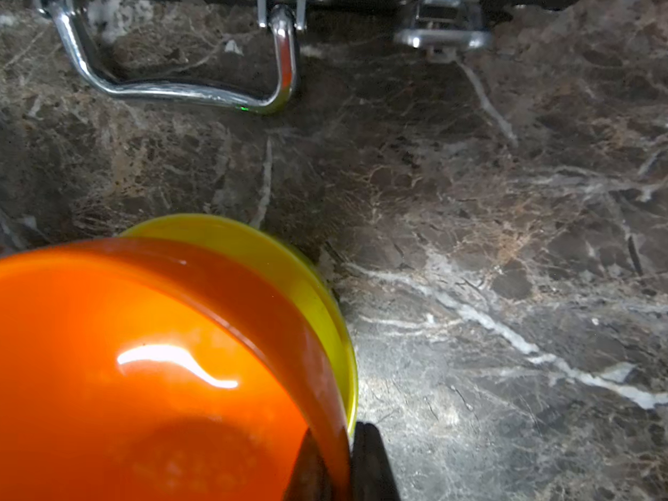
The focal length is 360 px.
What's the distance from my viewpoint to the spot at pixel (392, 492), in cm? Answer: Close to 7.1 centimeters.
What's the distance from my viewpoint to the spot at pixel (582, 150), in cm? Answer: Close to 14.4 centimeters.
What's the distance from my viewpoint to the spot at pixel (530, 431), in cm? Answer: Close to 17.2 centimeters.
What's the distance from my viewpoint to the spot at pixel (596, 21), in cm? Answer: Close to 13.4 centimeters.
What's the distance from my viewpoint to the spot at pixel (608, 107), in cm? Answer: Close to 14.0 centimeters.
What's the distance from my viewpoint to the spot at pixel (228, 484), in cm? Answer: Close to 12.6 centimeters.
